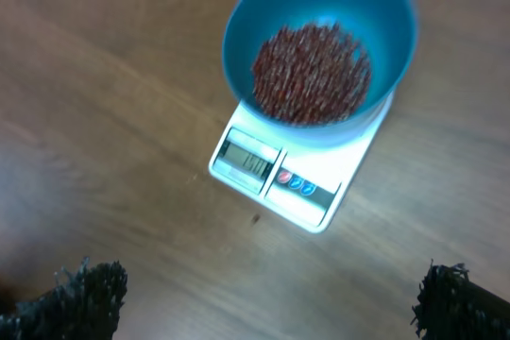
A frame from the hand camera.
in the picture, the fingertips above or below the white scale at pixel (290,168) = below
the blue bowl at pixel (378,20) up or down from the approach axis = up
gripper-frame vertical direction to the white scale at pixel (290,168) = down
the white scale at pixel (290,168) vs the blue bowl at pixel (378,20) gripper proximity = white scale
